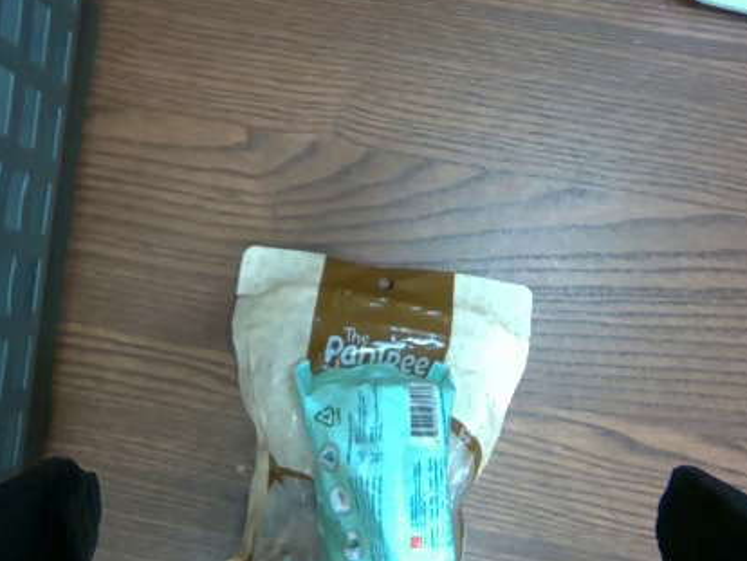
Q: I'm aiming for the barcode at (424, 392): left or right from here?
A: right
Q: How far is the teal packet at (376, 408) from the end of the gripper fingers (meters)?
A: 0.173 m
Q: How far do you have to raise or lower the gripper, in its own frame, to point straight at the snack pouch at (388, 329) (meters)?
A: down by 0.075 m
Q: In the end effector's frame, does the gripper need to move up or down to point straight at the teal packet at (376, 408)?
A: down
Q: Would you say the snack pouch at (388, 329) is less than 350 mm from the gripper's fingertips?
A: yes
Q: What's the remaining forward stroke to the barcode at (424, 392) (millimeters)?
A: 155 mm
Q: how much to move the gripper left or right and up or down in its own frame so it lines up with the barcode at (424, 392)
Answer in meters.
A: right by 0.025 m, down by 0.094 m
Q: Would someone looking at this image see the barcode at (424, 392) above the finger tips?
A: yes
